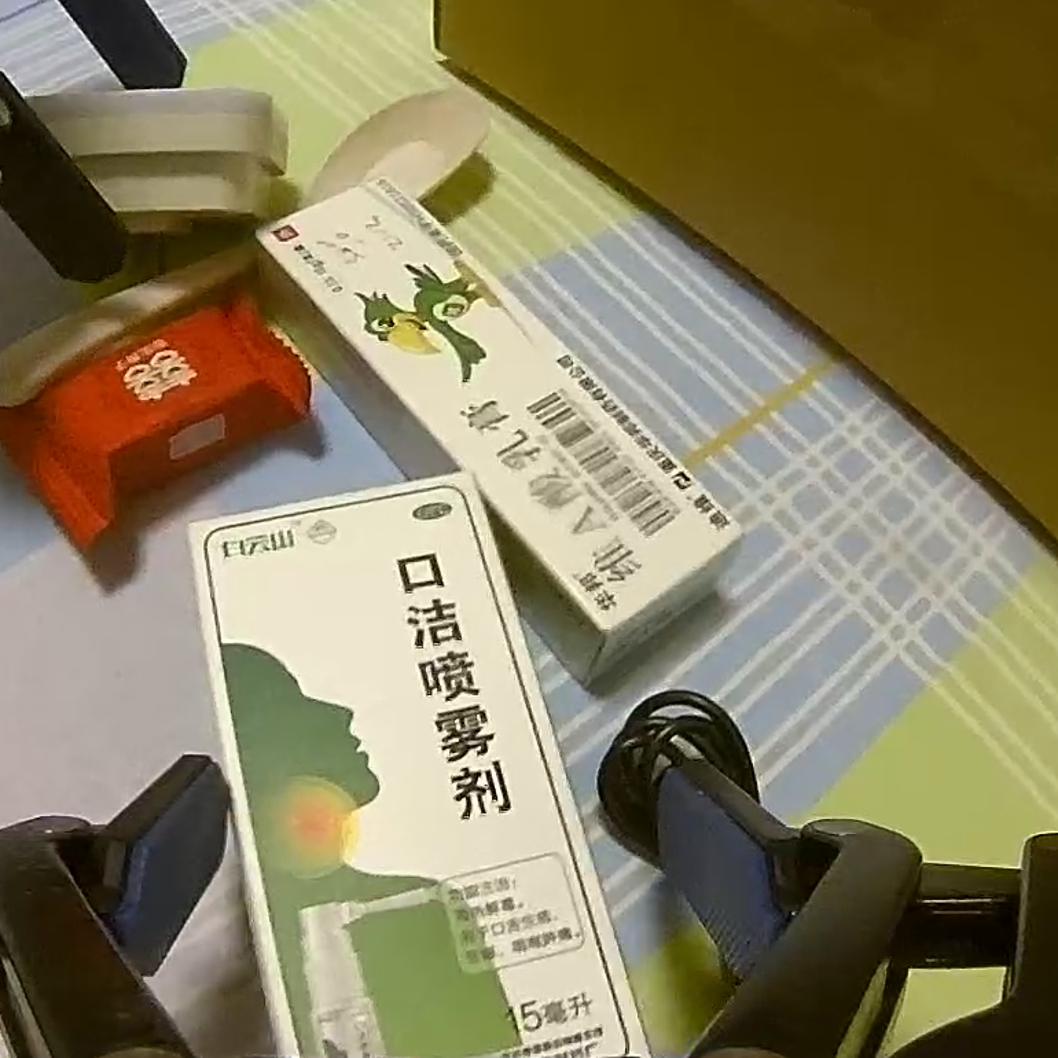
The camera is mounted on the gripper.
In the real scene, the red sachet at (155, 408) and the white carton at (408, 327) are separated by 5.6 centimeters, point to point.
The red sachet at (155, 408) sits 20.7 centimeters from the camera.
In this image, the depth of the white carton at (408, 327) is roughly 21.8 centimeters.
